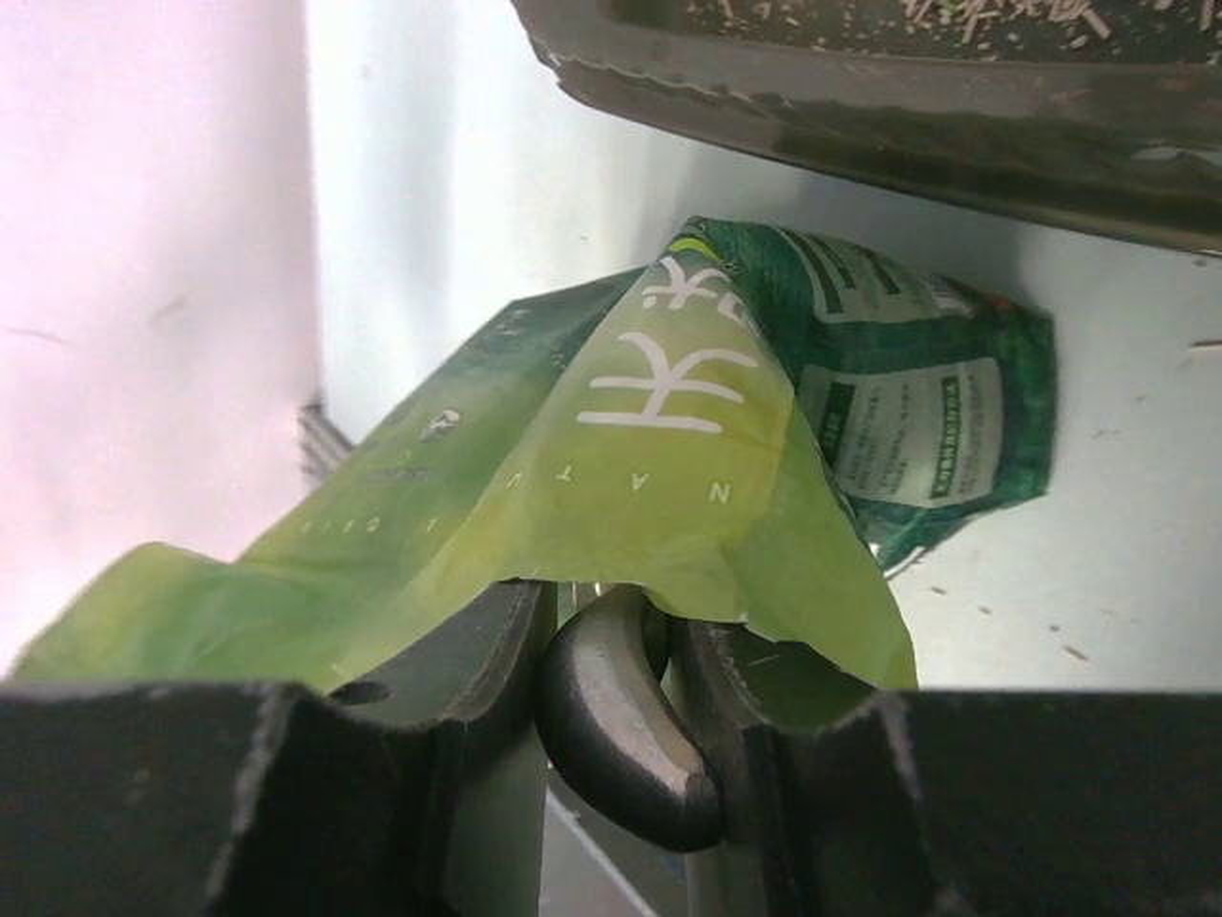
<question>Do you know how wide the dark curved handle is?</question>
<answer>0.016 m</answer>
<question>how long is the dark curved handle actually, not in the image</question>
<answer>0.032 m</answer>
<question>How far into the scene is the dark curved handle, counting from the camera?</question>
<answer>0.088 m</answer>
